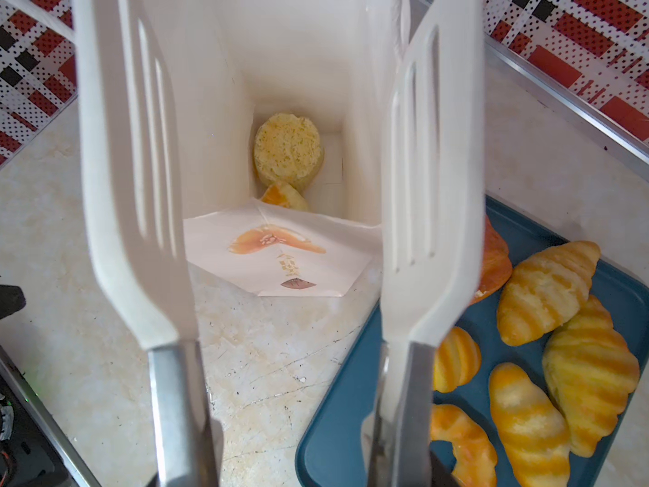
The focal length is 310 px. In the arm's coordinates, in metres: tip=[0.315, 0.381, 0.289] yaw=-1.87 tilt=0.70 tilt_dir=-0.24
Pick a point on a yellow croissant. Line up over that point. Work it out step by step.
Yellow croissant: at (589, 361)
Going straight down, the gripper lands at: (304, 369)
Gap right in the picture ~ 0.277 m
Gap up in the picture ~ 0.011 m
Picture right, in the arm's axes = (cos(yaw), sin(yaw)) = (cos(-1.87), sin(-1.87)) = (-0.295, -0.956)
Picture up, in the arm's axes = (-sin(yaw), cos(yaw)) = (0.956, -0.295)
Move = gap right * picture right + gap up * picture up = 0.277 * (-0.295, -0.956) + 0.011 * (0.956, -0.295) = (-0.071, -0.268) m
New position = tip + move = (0.315, 0.381) + (-0.071, -0.268) = (0.244, 0.113) m
Distance to move = sqrt((-0.071)**2 + (-0.268)**2) = 0.277 m
Lined up before the move (within 0.02 m)? 0.277 >= 0.02, so no
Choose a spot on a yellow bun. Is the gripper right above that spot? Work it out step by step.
Yellow bun: at (288, 151)
Going straight down, the gripper lands at: (304, 369)
Gap right in the picture ~ -0.013 m
Gap up in the picture ~ 0.217 m
Picture right, in the arm's axes = (cos(yaw), sin(yaw)) = (cos(-1.87), sin(-1.87)) = (-0.295, -0.956)
Picture up, in the arm's axes = (-sin(yaw), cos(yaw)) = (0.956, -0.295)
Move = gap right * picture right + gap up * picture up = -0.013 * (-0.295, -0.956) + 0.217 * (0.956, -0.295) = (0.211, -0.052) m
New position = tip + move = (0.315, 0.381) + (0.211, -0.052) = (0.526, 0.329) m
Distance to move = sqrt(0.211**2 + (-0.052)**2) = 0.217 m
Lined up (within 0.02 m)? 0.217 >= 0.02, so no
